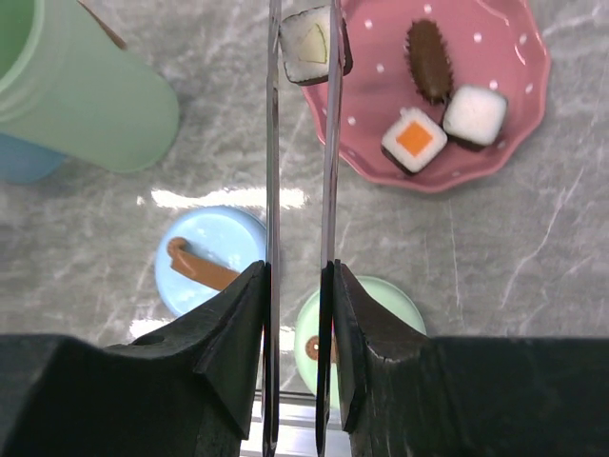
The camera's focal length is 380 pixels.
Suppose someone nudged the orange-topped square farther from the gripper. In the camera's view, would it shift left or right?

right

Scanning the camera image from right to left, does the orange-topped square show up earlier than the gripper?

yes

